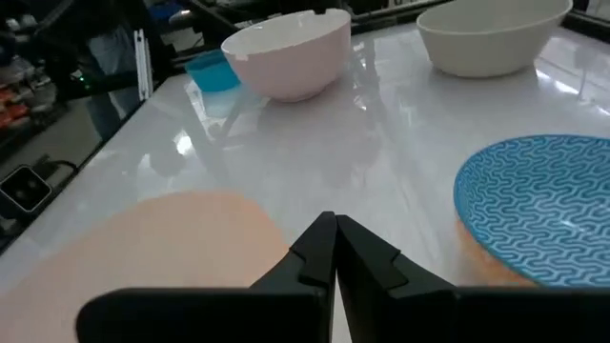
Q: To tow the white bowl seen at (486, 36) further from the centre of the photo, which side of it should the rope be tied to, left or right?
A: Right.
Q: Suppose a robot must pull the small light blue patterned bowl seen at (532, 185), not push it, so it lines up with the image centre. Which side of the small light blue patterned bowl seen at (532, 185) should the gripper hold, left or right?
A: Left.
